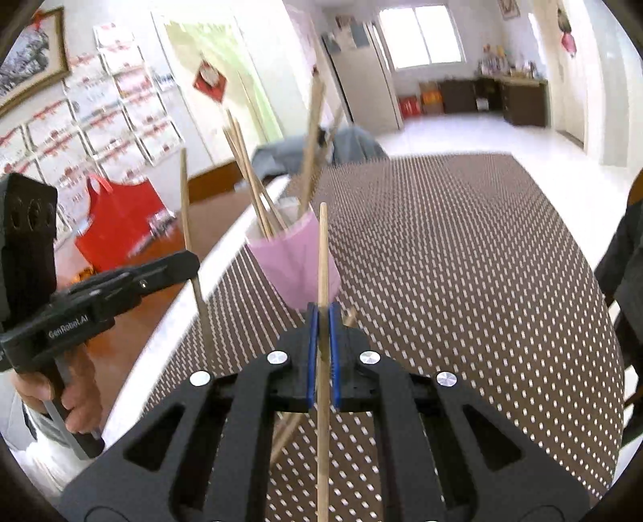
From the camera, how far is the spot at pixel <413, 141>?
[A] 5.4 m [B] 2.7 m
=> B
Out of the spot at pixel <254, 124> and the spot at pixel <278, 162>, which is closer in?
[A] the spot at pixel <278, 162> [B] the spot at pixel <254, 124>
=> A
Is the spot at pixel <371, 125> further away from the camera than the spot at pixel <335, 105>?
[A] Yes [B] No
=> A
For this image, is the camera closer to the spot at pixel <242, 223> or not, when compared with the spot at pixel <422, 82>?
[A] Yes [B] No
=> A
